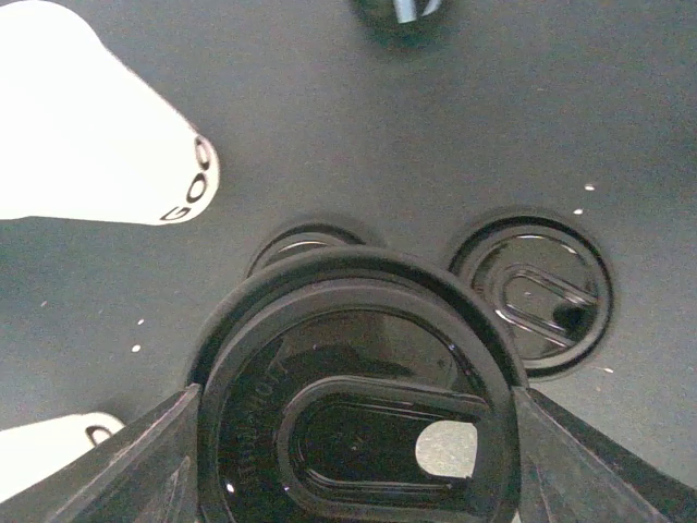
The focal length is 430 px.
* **the surface at (358, 260)-to-surface at (630, 435) depth gap:** 10.9 cm
* **the surface at (447, 180) camera depth:** 24.0 cm
* **the surface at (72, 130) observed depth:** 16.4 cm
* **real distance the surface at (358, 260) to the surface at (534, 441):** 5.4 cm
* **the surface at (534, 441) distance from lens:** 8.6 cm
* **depth to the surface at (114, 94):** 17.4 cm
